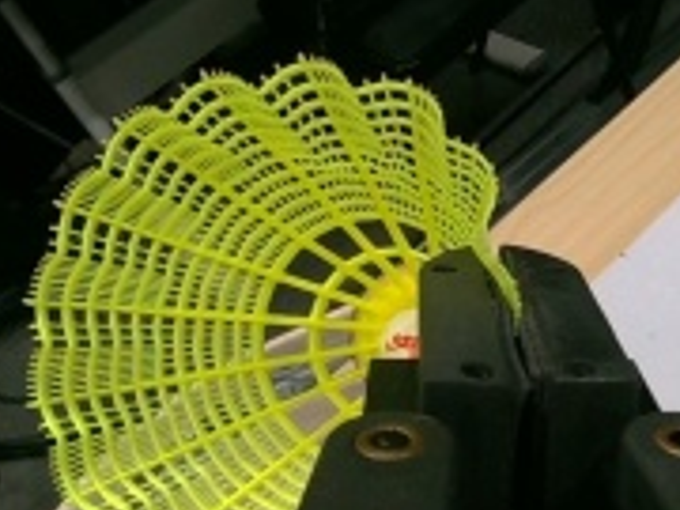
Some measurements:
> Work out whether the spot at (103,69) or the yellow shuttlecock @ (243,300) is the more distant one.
spot at (103,69)
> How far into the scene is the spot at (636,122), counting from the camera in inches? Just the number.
21.3
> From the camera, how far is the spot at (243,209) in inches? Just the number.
6.7
